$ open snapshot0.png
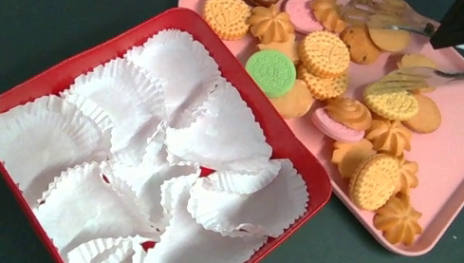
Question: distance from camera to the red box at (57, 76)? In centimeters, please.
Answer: It's about 27.5 cm away.

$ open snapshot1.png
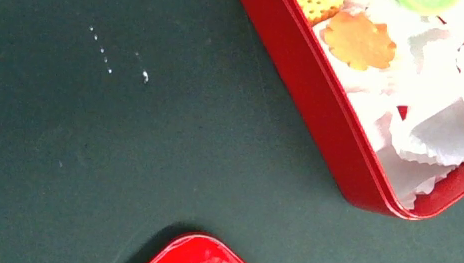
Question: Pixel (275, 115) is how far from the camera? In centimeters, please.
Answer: Its depth is about 27.1 cm.

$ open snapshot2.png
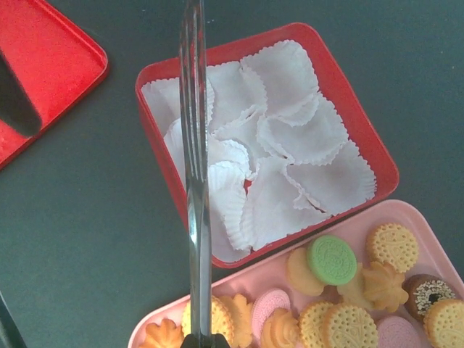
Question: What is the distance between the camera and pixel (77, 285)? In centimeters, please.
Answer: Around 25.6 cm.

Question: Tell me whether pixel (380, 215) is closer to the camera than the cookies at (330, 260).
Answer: No.

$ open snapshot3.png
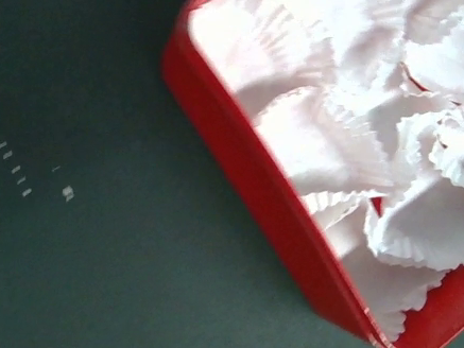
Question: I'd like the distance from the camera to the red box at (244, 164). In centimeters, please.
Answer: Around 21.5 cm.

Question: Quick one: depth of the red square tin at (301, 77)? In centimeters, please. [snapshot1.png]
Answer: Its depth is about 24.5 cm.

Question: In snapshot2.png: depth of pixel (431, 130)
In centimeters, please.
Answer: Approximately 37.6 cm.

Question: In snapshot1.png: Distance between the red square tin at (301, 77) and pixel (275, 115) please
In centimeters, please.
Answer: About 3.5 cm.

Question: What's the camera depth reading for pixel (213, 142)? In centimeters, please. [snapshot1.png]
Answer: That's 26.3 cm.

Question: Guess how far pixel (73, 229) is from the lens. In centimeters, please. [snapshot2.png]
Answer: 26.7 cm.

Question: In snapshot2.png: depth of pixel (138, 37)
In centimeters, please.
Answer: Close to 33.3 cm.

